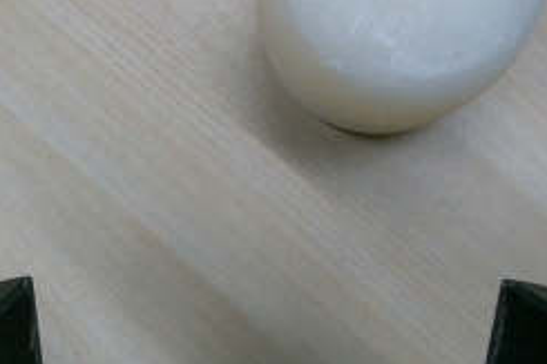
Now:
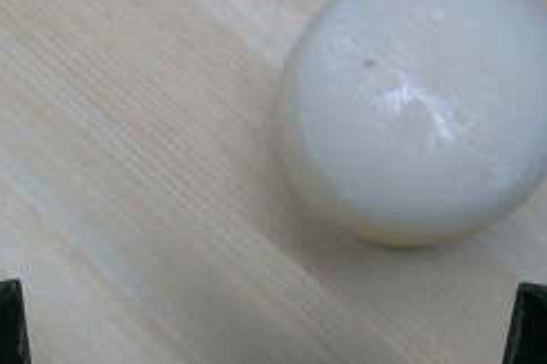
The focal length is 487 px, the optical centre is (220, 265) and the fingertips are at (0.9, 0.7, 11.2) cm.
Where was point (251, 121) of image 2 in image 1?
[230, 14]
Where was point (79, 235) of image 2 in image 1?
[57, 135]
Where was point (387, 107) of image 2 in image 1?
out of view
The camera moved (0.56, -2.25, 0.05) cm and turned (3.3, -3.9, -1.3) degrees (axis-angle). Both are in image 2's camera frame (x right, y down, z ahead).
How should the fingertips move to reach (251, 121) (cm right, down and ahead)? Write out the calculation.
Same point in image 1: (230, 14)
Lens distortion: small
Without the rotation = (230, 14) rotated by (-3.3, 3.9, 1.3) degrees = (268, 48)
Parallax in y = 48 - 121 = -73 px
Pixels from centre = 48 - 265 = -217 px
Depth = (focal length * move down - pixels from centre * move ahead) / parallax = (487 * (-2.25) - (-217) * 0.05) / (-73) = (-1095.75 - (-10.85)) / (-73) = -1084.9 / (-73) = 14.9 cm
Right of the camera = (x - centre x) * depth / focal length = (251 - 220) * 14.9 / 487 = 0.9 cm
Down from the camera = (y - centre y) * depth / focal length = (121 - 265) * 14.9 / 487 = -4.4 cm
Offset = (right, down, depth) - fingertips = (0.9, -4.4, 14.9) - (0.9, 0.7, 11.2) = (0.0, -5.1, 3.7) cm
Would closing now pinch that exact spot? no
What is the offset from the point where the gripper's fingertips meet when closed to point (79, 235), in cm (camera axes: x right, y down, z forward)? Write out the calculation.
Same point in image 1: (57, 135)
Lens distortion: small
Without the rotation = (57, 135) rotated by (-3.3, 3.9, 1.3) degrees = (98, 164)
Parallax in y = 164 - 235 = -71 px
Pixels from centre = 164 - 265 = -101 px
Depth = (focal length * move down - pixels from centre * move ahead) / parallax = (487 * (-2.25) - (-101) * 0.05) / (-71) = (-1095.75 - (-5.05)) / (-71) = -1090.7 / (-71) = 15.4 cm
Right of the camera = (x - centre x) * depth / focal length = (79 - 220) * 15.4 / 487 = -4.5 cm
Down from the camera = (y - centre y) * depth / focal length = (235 - 265) * 15.4 / 487 = -0.9 cm
Offset = (right, down, depth) - fingertips = (-4.5, -0.9, 15.4) - (0.9, 0.7, 11.2) = (-5.4, -1.6, 4.2) cm
Would closing now pinch that exact spot? no
